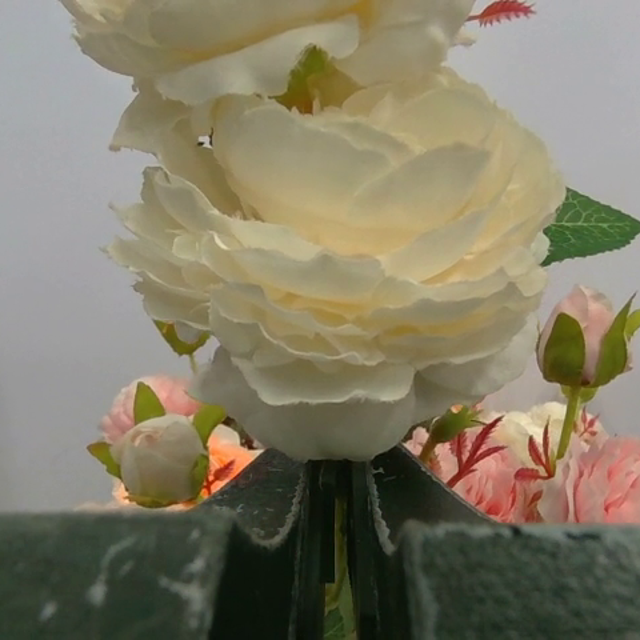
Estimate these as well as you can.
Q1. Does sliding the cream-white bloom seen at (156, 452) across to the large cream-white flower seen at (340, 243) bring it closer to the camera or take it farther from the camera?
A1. Closer

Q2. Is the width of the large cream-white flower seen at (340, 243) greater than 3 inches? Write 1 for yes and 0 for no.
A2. 0

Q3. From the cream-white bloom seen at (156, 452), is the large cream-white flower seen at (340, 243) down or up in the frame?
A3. Up

